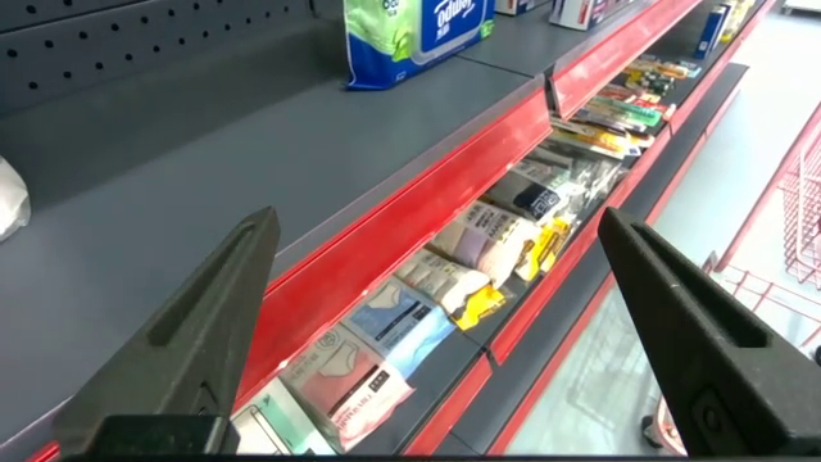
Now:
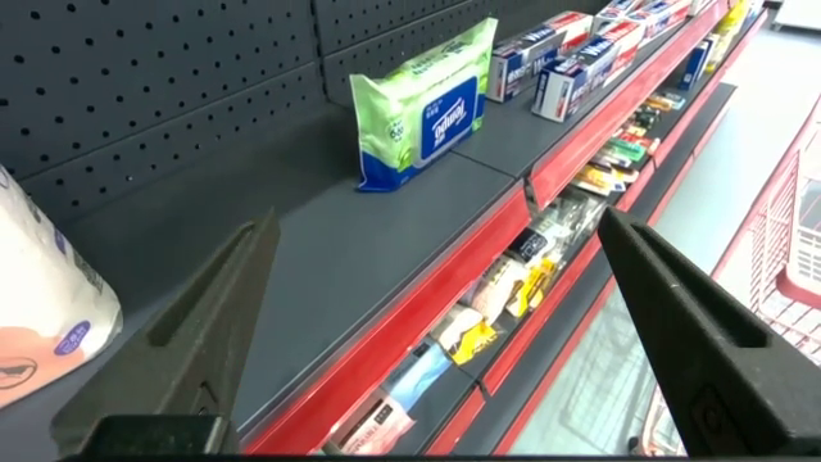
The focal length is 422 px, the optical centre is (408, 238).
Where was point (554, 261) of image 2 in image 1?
[567, 221]
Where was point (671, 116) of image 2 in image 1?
[686, 84]
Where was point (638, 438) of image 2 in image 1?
[652, 417]
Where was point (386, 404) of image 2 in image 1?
[382, 370]
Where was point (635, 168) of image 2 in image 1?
[651, 133]
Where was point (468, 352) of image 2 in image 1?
[474, 317]
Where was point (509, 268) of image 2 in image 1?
[519, 227]
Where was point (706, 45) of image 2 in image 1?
[723, 10]
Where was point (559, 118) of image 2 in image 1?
[583, 25]
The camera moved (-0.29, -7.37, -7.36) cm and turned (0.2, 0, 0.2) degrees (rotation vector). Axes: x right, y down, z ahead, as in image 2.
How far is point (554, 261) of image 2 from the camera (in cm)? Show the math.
Match in image 1: (567, 221)
Lens distortion: small
With the camera's turn undone = (567, 221) rotated by (-0.2, 0, -0.2) degrees = (567, 222)
Disparity in y = 222 − 261 = -39 px
Pixels from centre = 222 − 238 = -16 px
Depth = (focal length × move down − pixels from centre × move ahead) ÷ disparity = (422 × (-7.37) − (-16) × (-7.36)) ÷ (-39) = (-3110.14 − 117.76) ÷ (-39) = -3227.9 ÷ (-39) = 82.8 cm
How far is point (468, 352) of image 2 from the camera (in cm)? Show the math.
Match in image 1: (474, 317)
Lens distortion: small
With the camera's turn undone = (474, 317) rotated by (-0.2, 0, -0.2) degrees = (474, 318)
Disparity in y = 318 − 352 = -34 px
Pixels from centre = 318 − 238 = 80 px
Depth = (focal length × move down − pixels from centre × move ahead) ÷ disparity = (422 × (-7.37) − 80 × (-7.36)) ÷ (-34) = (-3110.14 − (-588.8)) ÷ (-34) = -2521.34 ÷ (-34) = 74.2 cm
